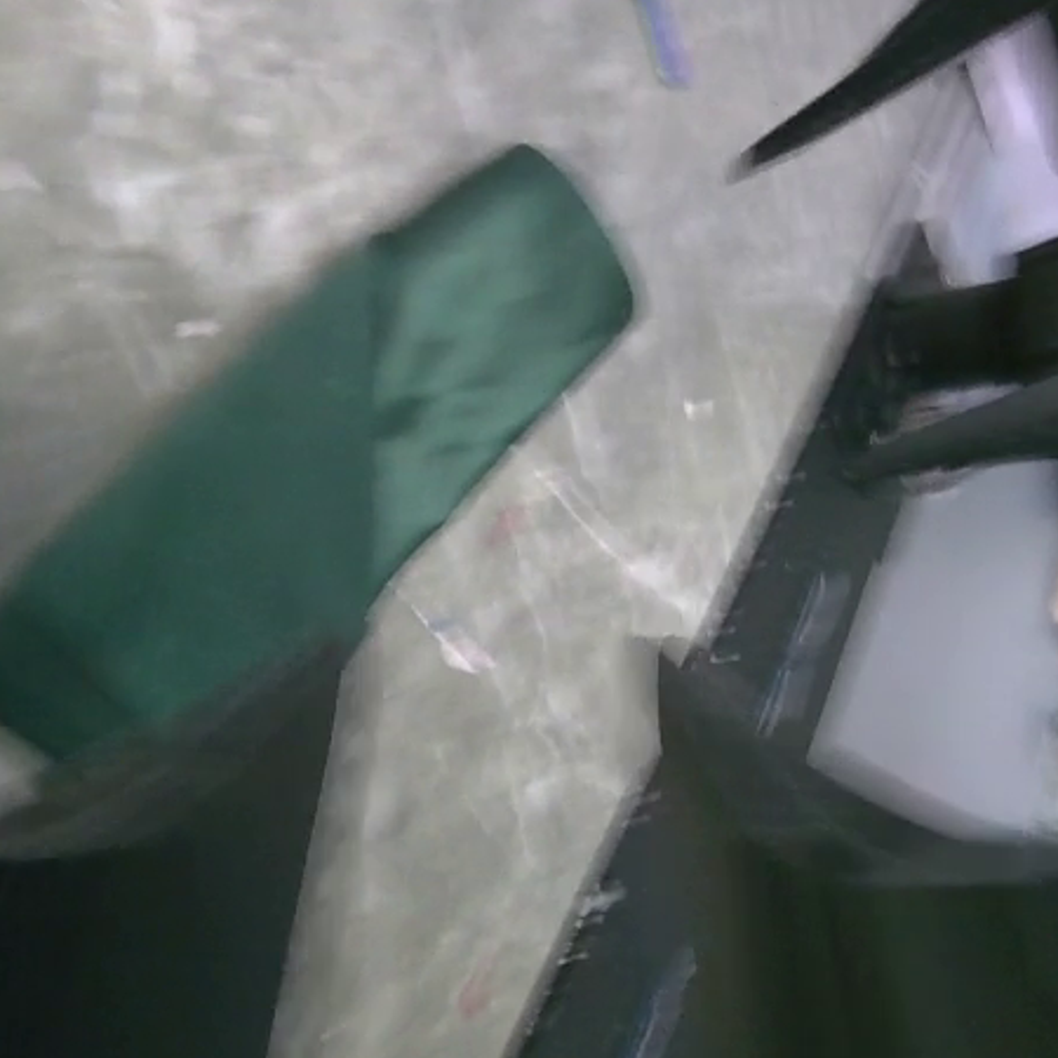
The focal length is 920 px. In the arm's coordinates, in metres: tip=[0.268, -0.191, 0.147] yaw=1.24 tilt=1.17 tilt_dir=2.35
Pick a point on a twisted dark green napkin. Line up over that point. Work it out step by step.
Twisted dark green napkin: pixel (243, 544)
Going straight down, the gripper lands at: (191, 640)
Gap right in the picture: about 0.016 m
Gap up in the picture: about 0.024 m
Picture right, in the arm's axes = (cos(yaw), sin(yaw)) = (cos(1.24), sin(1.24)) = (0.325, 0.946)
Picture up, in the arm's axes = (-sin(yaw), cos(yaw)) = (-0.946, 0.325)
Move = gap right * picture right + gap up * picture up = 0.016 * (0.325, 0.946) + 0.024 * (-0.946, 0.325) = (-0.018, 0.023) m
New position = tip + move = (0.268, -0.191) + (-0.018, 0.023) = (0.250, -0.168) m
Distance to move = sqrt((-0.018)^2 + 0.023^2) = 0.029 m
Lined up to begin with (within 0.02 m)? 0.029 >= 0.02, so no
